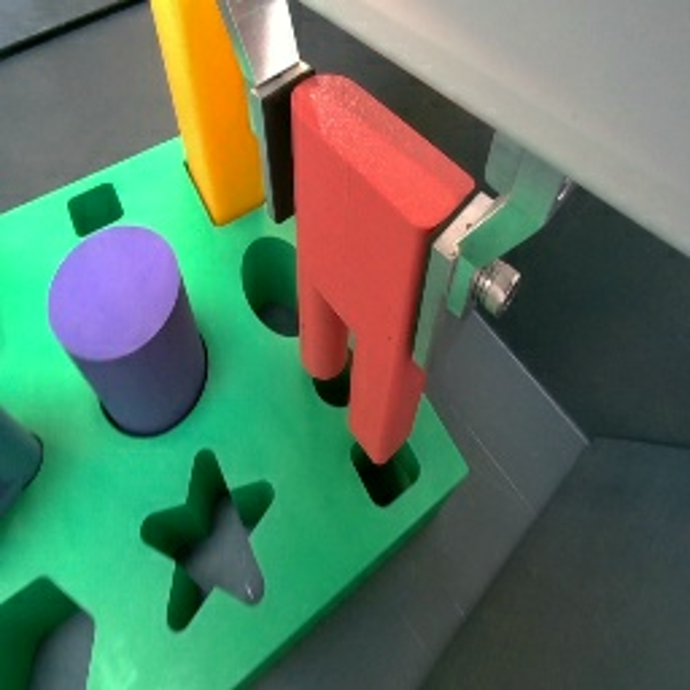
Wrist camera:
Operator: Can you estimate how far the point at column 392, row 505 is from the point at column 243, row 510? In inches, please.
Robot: Straight line: 2.9 inches.
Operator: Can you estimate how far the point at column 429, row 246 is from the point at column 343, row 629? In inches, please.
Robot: Straight line: 6.5 inches.
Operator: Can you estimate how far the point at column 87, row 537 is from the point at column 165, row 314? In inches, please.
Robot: Straight line: 3.2 inches.
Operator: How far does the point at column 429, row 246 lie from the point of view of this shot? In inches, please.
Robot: Looks like 4.3 inches.
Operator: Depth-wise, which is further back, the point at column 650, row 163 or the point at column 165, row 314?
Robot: The point at column 165, row 314 is further away.
